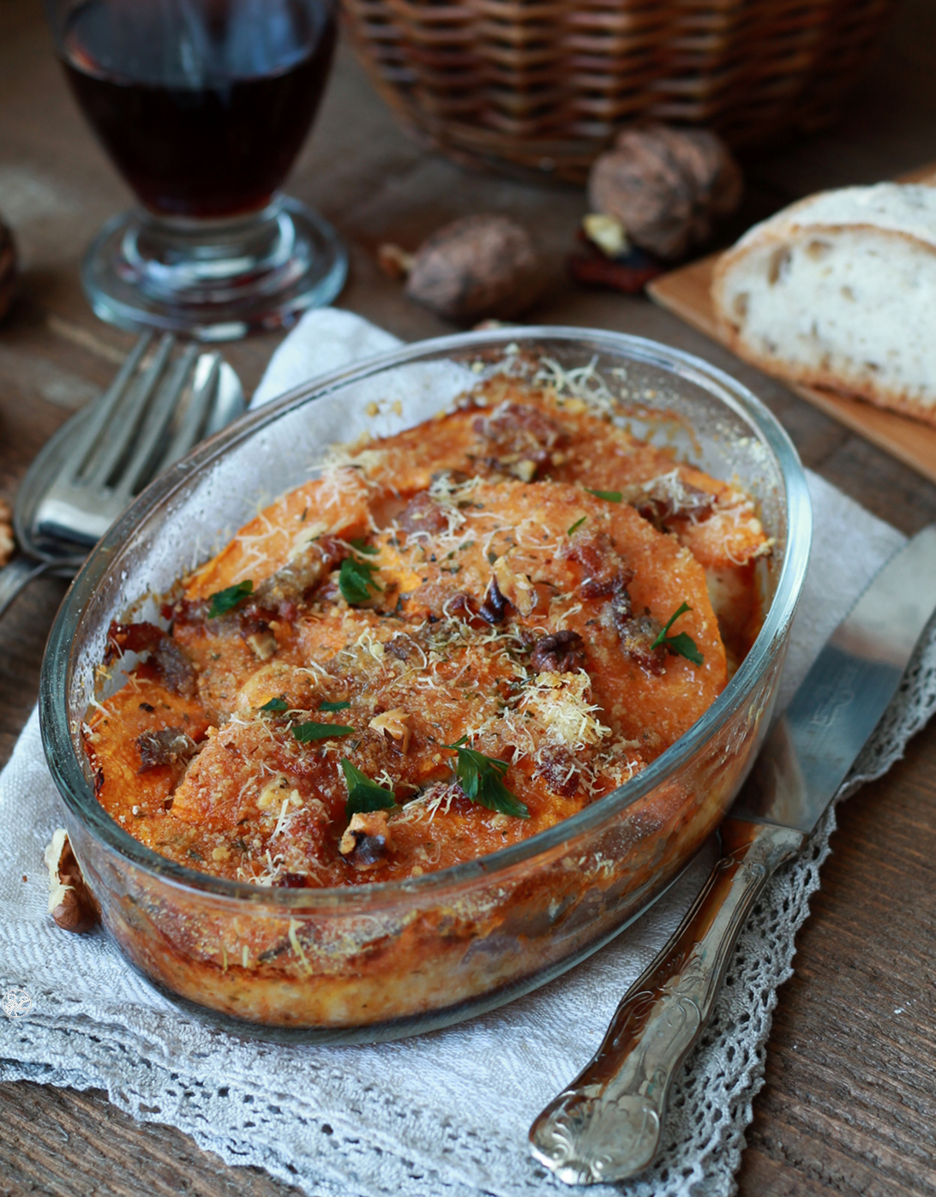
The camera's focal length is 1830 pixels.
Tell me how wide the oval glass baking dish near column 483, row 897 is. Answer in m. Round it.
Approximately 0.16 m.
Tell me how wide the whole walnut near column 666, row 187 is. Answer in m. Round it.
Approximately 0.04 m.
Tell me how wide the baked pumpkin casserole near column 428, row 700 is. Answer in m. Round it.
Approximately 0.16 m.
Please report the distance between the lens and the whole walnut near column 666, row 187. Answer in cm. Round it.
It's 57 cm away.
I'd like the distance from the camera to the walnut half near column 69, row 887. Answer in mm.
383 mm from the camera.
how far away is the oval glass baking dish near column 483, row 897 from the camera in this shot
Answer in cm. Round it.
I'd estimate 34 cm.
